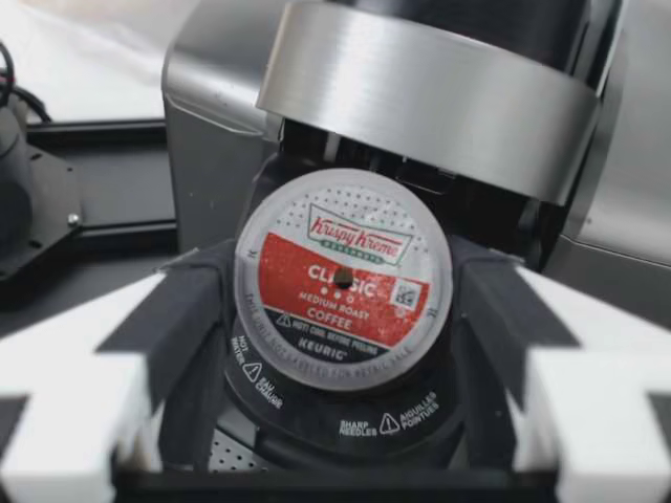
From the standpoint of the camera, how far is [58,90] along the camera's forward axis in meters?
0.753

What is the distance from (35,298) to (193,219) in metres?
0.285

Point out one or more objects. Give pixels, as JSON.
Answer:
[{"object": "capsule container", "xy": [356, 424]}, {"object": "silver lid", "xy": [430, 94]}]

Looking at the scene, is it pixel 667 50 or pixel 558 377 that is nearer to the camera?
pixel 558 377

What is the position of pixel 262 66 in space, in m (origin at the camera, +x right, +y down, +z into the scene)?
(-0.028, -0.078, 0.268)

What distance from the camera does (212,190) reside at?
0.298 m

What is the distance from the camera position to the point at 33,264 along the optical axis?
1.767ft

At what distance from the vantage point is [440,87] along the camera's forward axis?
141mm

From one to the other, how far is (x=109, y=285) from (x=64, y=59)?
38.7 cm

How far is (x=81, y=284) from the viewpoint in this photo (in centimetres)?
55.5

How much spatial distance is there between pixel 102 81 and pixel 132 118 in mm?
111

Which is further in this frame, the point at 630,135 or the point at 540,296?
the point at 630,135

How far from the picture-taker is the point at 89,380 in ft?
0.217

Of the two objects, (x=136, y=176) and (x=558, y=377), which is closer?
(x=558, y=377)

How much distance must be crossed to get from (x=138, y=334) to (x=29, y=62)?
825mm

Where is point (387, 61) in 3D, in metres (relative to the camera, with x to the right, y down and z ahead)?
(0.012, -0.043, 0.142)

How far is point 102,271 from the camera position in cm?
56.9

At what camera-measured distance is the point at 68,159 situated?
2.180 ft
